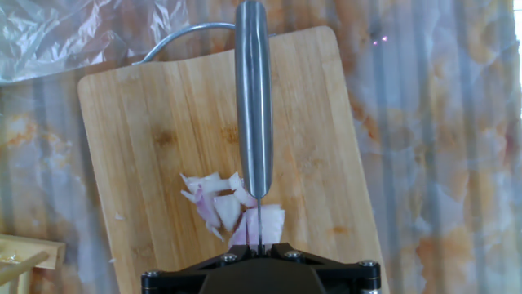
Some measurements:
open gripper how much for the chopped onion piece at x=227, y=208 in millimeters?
roughly 20 millimeters
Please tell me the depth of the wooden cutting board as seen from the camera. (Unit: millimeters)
roughly 330 millimeters
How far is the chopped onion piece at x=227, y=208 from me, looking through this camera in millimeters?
roughly 320 millimeters
